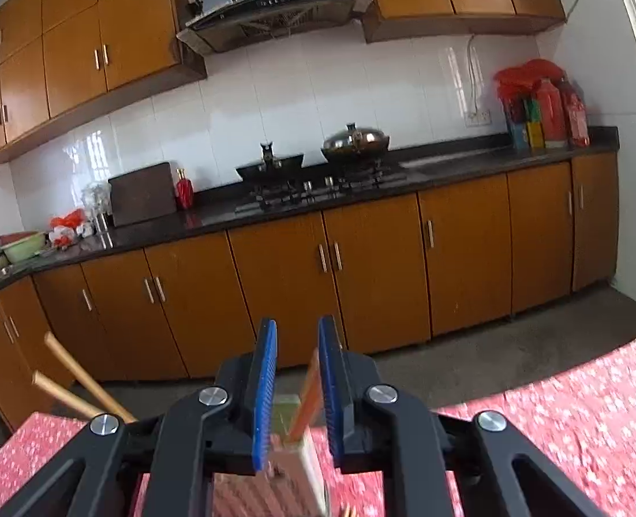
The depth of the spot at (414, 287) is 1.46 m.
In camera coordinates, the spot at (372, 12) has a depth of 1.37 m.
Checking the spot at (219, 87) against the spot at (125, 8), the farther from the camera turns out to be the spot at (219, 87).
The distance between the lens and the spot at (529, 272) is 1.45 m.
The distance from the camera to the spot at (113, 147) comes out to 1.79 m.
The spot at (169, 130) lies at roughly 1.77 m from the camera.
